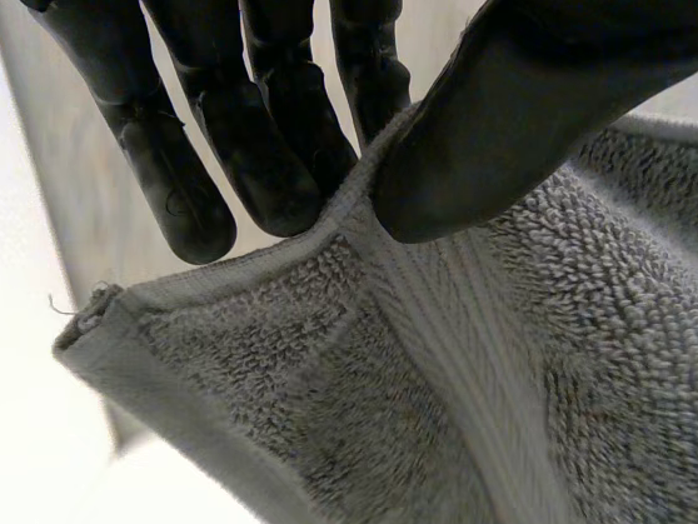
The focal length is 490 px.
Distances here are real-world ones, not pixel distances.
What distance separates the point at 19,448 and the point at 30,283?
0.186 m

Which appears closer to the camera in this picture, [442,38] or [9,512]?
[9,512]

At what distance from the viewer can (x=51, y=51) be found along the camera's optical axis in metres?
0.616

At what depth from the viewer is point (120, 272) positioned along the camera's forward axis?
2.163ft

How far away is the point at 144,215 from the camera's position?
2.151 ft

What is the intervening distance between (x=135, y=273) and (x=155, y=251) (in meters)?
0.039

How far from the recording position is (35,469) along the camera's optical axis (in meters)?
0.538

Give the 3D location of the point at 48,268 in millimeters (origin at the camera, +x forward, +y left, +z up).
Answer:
(617, 381, -8)

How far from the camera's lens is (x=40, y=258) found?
608 millimetres

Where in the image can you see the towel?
(473,399)

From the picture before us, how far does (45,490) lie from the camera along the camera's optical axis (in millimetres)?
544

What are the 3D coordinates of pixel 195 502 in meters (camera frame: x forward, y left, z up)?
(0.520, 0.162, -0.253)

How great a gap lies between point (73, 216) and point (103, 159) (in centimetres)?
8.6

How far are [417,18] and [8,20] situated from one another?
1.722ft

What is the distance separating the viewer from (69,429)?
0.597m

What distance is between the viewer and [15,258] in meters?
0.570
